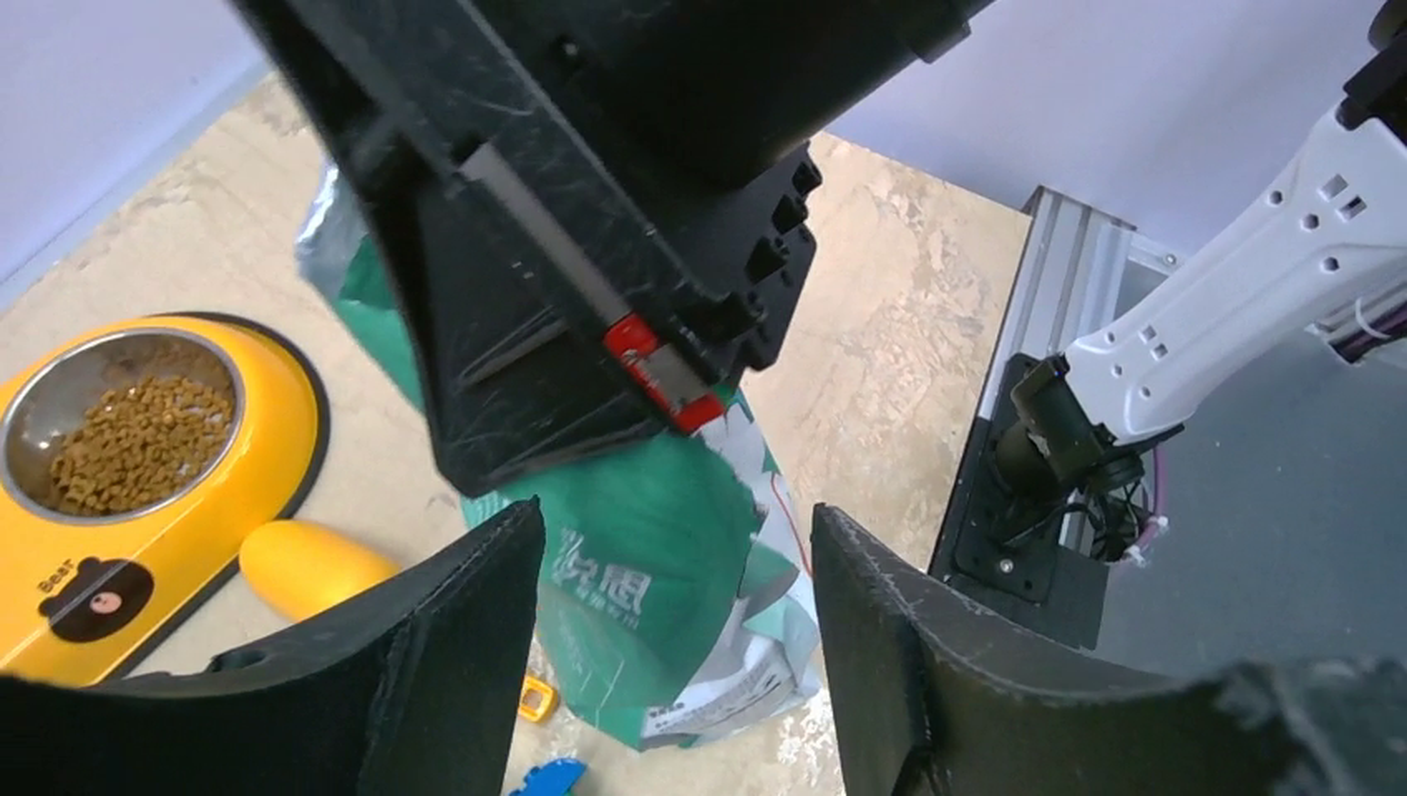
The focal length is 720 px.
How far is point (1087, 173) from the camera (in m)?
0.655
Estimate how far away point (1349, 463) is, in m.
0.587
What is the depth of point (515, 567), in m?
0.121
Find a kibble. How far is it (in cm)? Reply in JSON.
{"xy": [148, 440], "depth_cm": 47.6}
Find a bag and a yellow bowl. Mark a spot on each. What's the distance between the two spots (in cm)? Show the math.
Bag: pixel (676, 604), depth: about 15.6 cm
Yellow bowl: pixel (105, 576), depth: about 41.5 cm
Offset across the image: about 35.5 cm
Depth offset = 41.5 - 15.6 = 25.9 cm
Distance = sqrt(offset across the image^2 + depth offset^2) = sqrt(35.5^2 + 25.9^2) = 43.9 cm
